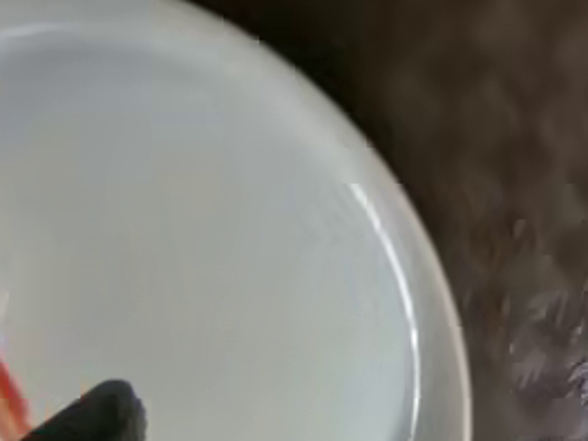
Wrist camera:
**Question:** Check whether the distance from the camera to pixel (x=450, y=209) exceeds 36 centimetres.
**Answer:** no

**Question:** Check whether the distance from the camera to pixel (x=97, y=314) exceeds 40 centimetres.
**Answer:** no

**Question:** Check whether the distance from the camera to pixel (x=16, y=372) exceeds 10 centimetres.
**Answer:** yes

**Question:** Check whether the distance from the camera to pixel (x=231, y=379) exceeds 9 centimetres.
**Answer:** yes

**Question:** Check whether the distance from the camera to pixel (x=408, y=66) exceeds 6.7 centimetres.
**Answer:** yes

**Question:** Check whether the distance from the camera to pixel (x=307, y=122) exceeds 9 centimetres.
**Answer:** yes

